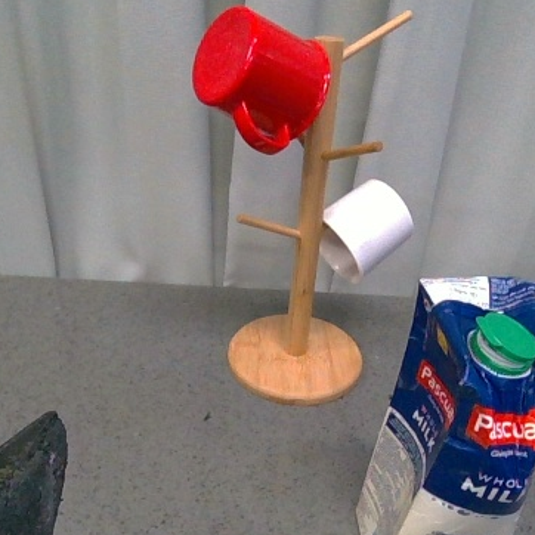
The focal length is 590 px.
Is the red mug misaligned with the gripper's pointing axis by more than 3 centimeters? Format: JSON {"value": false}
Given a maximum fingertip travel of 20 centimeters, is the small white cup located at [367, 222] out of reach of the gripper? Format: JSON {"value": true}
Say right or left: where are the gripper jaws relative to the milk carton located at [482, 380] in the photo? Format: JSON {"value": "left"}
